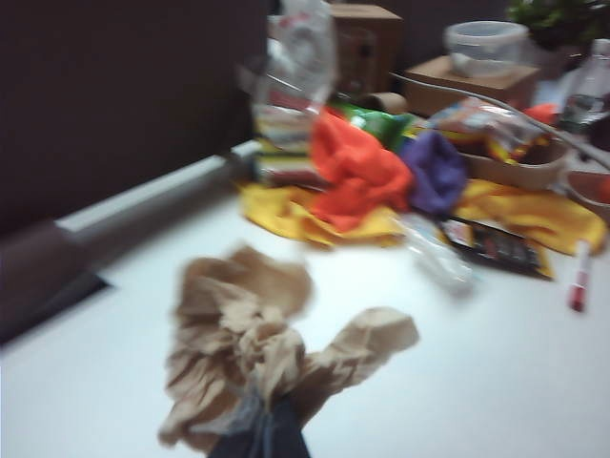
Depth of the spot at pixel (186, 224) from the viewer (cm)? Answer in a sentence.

It's roughly 64.2 cm from the lens.

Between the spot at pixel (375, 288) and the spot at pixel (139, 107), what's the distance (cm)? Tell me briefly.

roughly 40.3 cm

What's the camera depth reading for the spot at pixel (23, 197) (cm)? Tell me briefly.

53.0 cm from the camera.

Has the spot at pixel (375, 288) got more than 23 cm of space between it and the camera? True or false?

true

